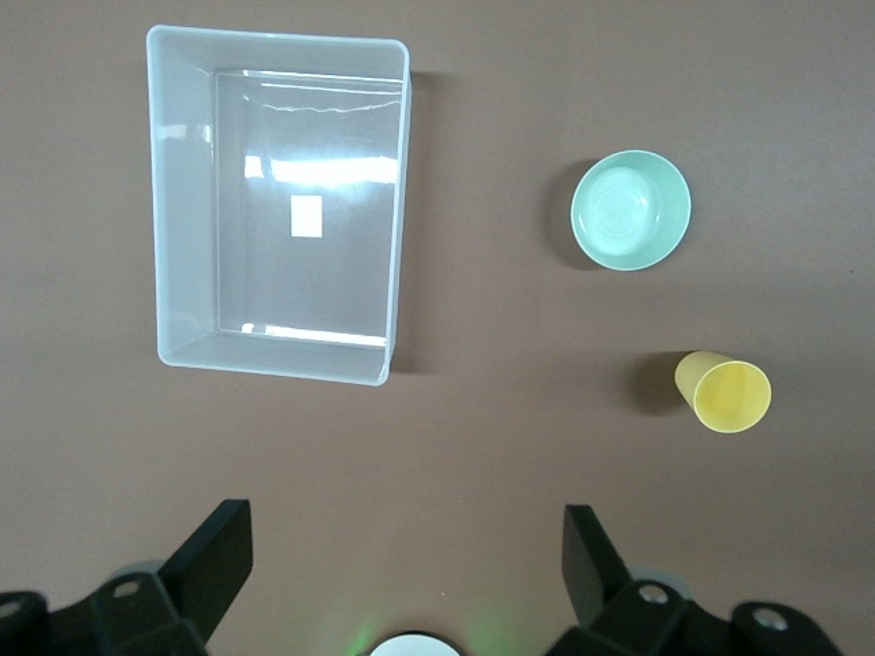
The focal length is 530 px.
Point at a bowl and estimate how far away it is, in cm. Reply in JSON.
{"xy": [630, 204], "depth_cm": 57.4}
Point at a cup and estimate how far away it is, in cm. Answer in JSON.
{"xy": [728, 390], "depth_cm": 56.3}
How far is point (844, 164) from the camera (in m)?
0.553
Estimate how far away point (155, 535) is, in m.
0.695
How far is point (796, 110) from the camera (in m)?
0.546
